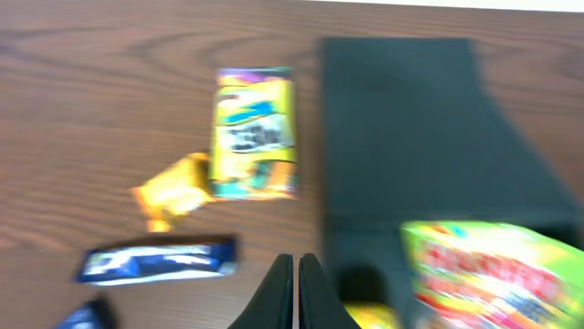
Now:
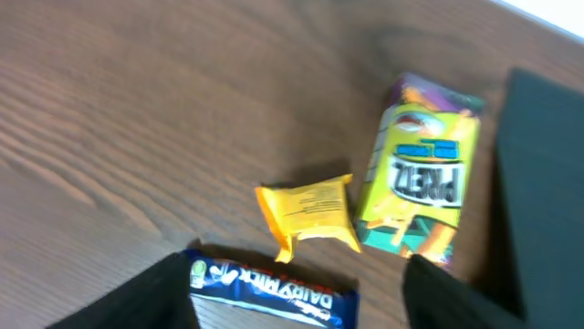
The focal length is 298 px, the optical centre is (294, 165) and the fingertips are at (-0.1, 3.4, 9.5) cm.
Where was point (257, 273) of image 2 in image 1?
[144, 247]
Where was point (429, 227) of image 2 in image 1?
[267, 166]
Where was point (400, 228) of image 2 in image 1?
[243, 175]
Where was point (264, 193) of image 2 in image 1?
[140, 190]
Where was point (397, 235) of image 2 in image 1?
[243, 181]
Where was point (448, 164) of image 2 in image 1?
[265, 117]
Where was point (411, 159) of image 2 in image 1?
[235, 123]
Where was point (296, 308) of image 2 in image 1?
[180, 263]
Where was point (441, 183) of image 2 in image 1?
[264, 131]
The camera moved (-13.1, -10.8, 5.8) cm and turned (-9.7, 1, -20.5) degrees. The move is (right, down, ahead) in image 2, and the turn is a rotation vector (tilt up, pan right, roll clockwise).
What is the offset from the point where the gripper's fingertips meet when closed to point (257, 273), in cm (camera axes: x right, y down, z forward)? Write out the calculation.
Match in image 1: (144, 247)
Lens distortion: small
Without the rotation = (144, 247) rotated by (9.7, -1, 20.5) degrees = (130, 139)
Parallax in y = 139 - 273 = -134 px
Pixels from centre = 139 - 165 = -26 px
Depth = (focal length · move down - pixels from centre · move ahead) / parallax = (298 · (-10.8) - (-26) · 5.8) / (-134) = (-3218.4 - (-150.8)) / (-134) = -3067.6 / (-134) = 22.9 cm
Right of the camera = (x - centre x) · depth / focal length = (257 - 294) · 22.9 / 298 = -2.8 cm
Down from the camera = (y - centre y) · depth / focal length = (273 - 165) · 22.9 / 298 = 8.3 cm
From the fingertips = (right, down, depth) - fingertips = (-2.8, 8.3, 22.9) - (-0.1, 3.4, 9.5) = (-2.7, 4.9, 13.4) cm
Between the fingers? no
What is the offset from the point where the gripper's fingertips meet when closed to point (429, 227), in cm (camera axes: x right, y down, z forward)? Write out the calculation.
Match in image 1: (267, 166)
Lens distortion: small
Without the rotation = (267, 166) rotated by (9.7, -1, 20.5) degrees = (272, 105)
Parallax in x = 272 - 429 = -157 px
Pixels from centre = 272 - 294 = -22 px
Depth = (focal length · move right - pixels from centre · move ahead) / parallax = (298 · (-13.1) - (-22) · 5.8) / (-157) = (-3903.8 - (-127.6)) / (-157) = -3776.2 / (-157) = 24.1 cm
Right of the camera = (x - centre x) · depth / focal length = (429 - 294) · 24.1 / 298 = 10.9 cm
Down from the camera = (y - centre y) · depth / focal length = (227 - 165) · 24.1 / 298 = 5.0 cm
From the fingertips = (right, down, depth) - fingertips = (10.9, 5.0, 24.1) - (-0.1, 3.4, 9.5) = (11.0, 1.6, 14.6) cm
Between the fingers? no
